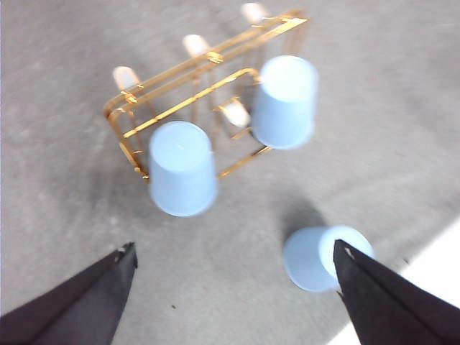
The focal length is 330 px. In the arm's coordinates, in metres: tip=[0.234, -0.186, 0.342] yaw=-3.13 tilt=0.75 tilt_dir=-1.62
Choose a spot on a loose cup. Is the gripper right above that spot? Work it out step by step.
Loose cup: pixel (320, 257)
Where the gripper would land: (222, 291)
Gap right in the image ≈ 0.090 m
Gap up in the image ≈ 0.024 m
Image right, in the arm's axes = (cos(yaw), sin(yaw)) = (cos(-3.13), sin(-3.13)) = (-1.000, -0.012)
Image up, in the arm's axes = (-sin(yaw), cos(yaw)) = (0.012, -1.000)
Move = gap right × image right + gap up × image up = 0.090 × (-1.000, -0.012) + 0.024 × (0.012, -1.000) = (-0.090, -0.025) m
New position = tip + move = (0.234, -0.186) + (-0.090, -0.025) = (0.144, -0.211) m
Length of the move = √((-0.090)² + (-0.025)²) = 0.093 m
Lined up (within 0.02 m)? 0.093 ≥ 0.02, so no
